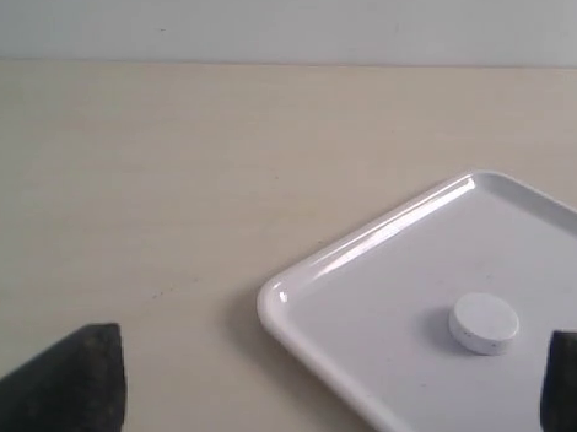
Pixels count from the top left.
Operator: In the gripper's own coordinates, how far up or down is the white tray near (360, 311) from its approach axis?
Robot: down: 118 mm
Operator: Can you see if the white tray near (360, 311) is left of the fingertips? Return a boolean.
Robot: false
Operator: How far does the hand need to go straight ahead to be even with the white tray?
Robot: 228 mm
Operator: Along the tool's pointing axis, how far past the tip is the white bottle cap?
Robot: 210 mm
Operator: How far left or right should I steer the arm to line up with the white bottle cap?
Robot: right: 86 mm
